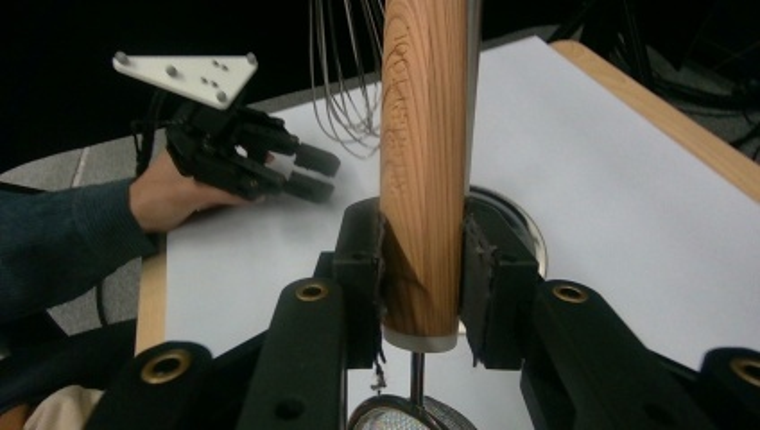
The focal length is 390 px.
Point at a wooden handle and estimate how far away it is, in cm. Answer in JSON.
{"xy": [423, 120], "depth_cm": 9.2}
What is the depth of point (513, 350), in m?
0.079
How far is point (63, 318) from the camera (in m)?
1.101
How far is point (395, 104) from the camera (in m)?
0.095
